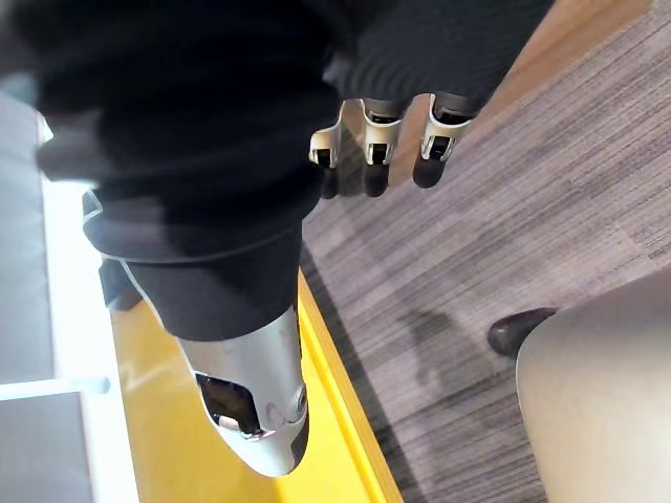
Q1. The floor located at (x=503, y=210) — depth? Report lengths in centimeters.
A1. 58.3 cm

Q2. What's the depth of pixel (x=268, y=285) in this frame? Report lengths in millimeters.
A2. 66 mm

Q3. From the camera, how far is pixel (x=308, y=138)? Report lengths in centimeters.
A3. 6.1 cm

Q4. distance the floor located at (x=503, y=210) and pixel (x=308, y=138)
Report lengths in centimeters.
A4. 62.1 cm

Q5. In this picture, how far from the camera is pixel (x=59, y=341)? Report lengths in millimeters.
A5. 923 mm

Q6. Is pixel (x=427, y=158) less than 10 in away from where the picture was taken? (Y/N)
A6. Y

